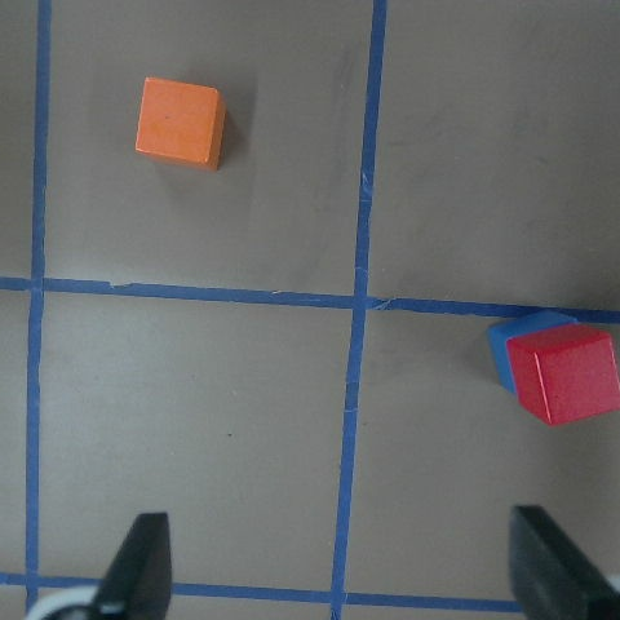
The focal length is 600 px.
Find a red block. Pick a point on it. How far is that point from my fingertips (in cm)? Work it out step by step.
Where the fingertips would meet: pixel (336, 526), depth ≈ 16.0 cm
Red block: pixel (566, 373), depth ≈ 36.7 cm
Ahead = object depth − fingertip depth = 36.7 − 16.0 = 20.7 cm
Right of the fingertips ≈ 15.6 cm
Down from the fingertips ≈ -1.9 cm
Total distance = √(ahead² + right² + down²) = √(20.7² + 15.6² + (-1.9)²) = 26.0 cm
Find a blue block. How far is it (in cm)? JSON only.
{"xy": [545, 319], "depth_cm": 43.0}
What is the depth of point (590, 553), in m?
0.478
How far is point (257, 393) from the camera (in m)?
0.463
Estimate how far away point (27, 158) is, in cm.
44.5
